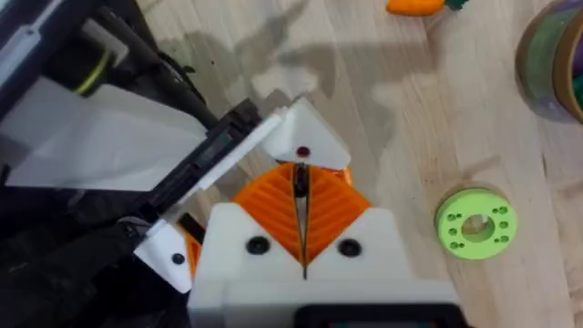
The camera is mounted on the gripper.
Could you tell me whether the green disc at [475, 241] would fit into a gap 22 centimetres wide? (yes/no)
yes
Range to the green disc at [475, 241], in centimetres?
around 40.1 centimetres
